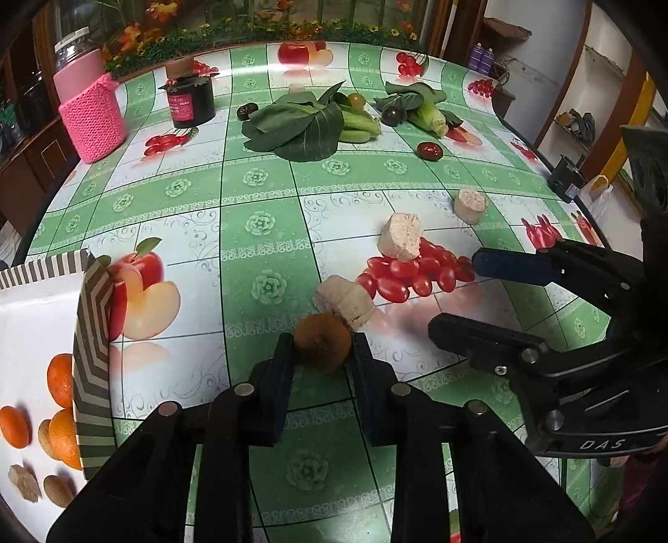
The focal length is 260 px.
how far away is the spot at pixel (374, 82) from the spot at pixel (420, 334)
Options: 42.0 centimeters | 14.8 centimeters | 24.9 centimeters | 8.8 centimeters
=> 42.0 centimeters
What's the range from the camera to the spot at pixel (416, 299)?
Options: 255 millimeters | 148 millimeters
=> 148 millimeters
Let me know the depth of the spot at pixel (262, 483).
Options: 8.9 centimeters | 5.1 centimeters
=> 8.9 centimeters
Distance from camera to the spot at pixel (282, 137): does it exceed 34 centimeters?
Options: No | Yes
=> No
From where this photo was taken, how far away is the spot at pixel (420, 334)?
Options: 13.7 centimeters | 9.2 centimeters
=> 13.7 centimeters
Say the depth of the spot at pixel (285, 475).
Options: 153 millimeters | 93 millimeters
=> 93 millimeters
